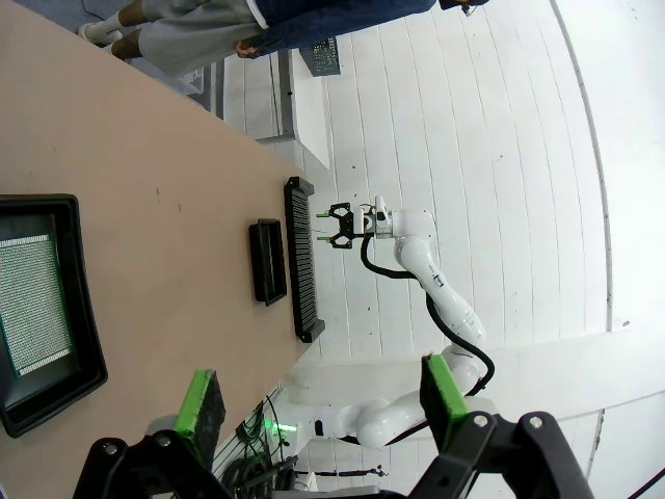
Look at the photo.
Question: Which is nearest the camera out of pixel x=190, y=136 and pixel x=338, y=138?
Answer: pixel x=190, y=136

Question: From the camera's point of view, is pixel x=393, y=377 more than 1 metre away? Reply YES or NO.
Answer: YES

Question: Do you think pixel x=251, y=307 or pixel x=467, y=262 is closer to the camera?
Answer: pixel x=251, y=307

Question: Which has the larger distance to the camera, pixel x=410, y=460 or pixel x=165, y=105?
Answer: pixel x=410, y=460

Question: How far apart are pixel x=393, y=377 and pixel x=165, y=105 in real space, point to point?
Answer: 2.05 metres

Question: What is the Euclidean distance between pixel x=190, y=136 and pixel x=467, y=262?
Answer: 1.91 metres

